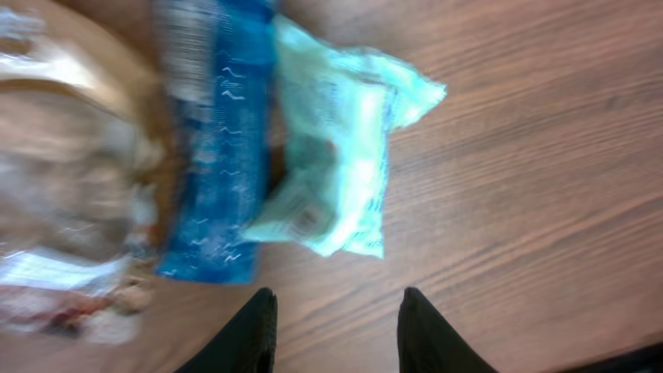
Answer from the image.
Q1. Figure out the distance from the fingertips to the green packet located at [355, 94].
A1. 9.1 centimetres

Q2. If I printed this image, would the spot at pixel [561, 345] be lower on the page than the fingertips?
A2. yes

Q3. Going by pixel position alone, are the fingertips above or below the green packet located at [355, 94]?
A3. below

